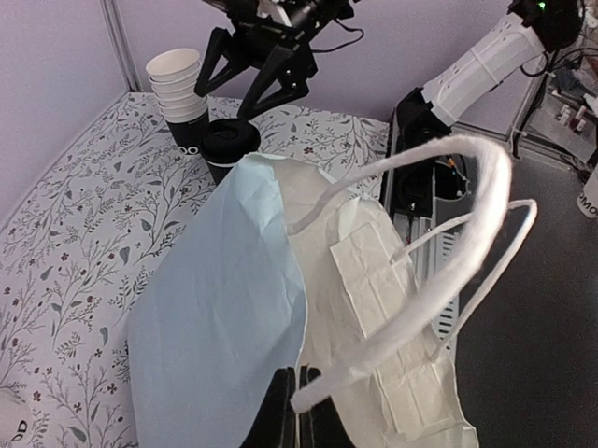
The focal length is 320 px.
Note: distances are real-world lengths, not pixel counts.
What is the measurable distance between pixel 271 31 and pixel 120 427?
48.0 cm

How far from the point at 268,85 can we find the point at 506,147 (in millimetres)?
596

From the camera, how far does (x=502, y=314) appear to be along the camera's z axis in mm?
376

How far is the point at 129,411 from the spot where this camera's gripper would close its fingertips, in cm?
34.5

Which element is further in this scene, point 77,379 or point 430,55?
point 430,55

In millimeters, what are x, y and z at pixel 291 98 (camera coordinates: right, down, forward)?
(-5, -125, 313)

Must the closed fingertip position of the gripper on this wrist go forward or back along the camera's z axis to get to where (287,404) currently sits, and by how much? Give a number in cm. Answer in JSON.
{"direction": "back", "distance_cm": 2.2}

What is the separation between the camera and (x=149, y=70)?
1.410ft

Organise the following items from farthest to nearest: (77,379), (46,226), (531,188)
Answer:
(531,188) > (46,226) > (77,379)

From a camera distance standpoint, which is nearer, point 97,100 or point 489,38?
point 489,38

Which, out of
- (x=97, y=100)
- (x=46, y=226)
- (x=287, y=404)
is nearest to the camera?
(x=287, y=404)

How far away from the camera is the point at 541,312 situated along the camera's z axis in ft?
1.214

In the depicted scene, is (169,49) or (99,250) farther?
(169,49)

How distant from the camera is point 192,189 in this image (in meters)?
0.527

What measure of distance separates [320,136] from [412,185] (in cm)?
20.6

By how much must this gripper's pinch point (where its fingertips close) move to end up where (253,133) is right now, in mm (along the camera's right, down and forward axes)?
(-59, -172, 336)

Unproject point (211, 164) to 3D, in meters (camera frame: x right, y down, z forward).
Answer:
(-0.117, -0.076, 0.426)

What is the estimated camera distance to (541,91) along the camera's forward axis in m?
0.490

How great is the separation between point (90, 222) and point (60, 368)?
25.8cm

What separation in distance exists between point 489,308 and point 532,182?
0.336m

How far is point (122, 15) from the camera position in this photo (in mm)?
632

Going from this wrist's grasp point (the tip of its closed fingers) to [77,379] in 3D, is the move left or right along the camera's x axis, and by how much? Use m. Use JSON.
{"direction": "left", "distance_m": 0.294}

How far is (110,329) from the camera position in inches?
14.59

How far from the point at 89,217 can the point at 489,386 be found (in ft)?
2.218

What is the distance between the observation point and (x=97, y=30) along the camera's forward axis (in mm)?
611

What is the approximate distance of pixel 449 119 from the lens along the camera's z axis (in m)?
0.409

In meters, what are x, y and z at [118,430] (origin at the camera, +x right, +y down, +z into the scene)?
(-0.217, 0.258, 0.287)
